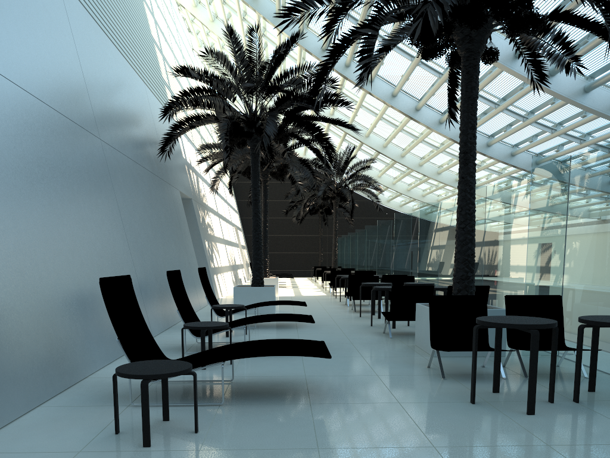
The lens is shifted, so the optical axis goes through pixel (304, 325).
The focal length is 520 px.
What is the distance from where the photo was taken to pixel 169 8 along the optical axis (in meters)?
22.3

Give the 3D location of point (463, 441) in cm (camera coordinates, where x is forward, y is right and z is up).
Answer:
(377, 115, -84)

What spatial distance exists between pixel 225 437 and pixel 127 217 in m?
6.10

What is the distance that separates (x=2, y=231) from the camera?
4.73 meters

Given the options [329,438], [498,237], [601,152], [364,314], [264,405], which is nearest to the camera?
[329,438]

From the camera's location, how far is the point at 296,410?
14.9 ft

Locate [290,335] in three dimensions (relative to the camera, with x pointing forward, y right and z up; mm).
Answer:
(9011, -253, -168)

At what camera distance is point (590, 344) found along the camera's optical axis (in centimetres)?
634

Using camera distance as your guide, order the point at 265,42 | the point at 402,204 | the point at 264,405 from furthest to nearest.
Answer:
the point at 402,204 > the point at 265,42 > the point at 264,405

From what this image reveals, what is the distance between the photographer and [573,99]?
12.6 meters

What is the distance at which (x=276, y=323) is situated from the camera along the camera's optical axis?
10671mm

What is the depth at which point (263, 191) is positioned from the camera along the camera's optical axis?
60.4ft

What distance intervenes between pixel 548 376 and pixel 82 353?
5256 mm

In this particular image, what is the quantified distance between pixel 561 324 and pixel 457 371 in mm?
1438

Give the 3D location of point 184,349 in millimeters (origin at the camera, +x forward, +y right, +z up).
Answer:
(7220, -1669, -333)

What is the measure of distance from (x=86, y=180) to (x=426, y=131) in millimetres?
15905

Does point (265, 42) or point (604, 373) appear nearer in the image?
point (604, 373)

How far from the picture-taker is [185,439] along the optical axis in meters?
3.82

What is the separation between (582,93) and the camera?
41.2ft

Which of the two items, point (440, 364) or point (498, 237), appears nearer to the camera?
point (440, 364)

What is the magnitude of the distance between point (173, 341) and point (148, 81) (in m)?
8.60

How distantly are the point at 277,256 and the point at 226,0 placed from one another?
1833 cm

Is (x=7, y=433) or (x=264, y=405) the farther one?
(x=264, y=405)
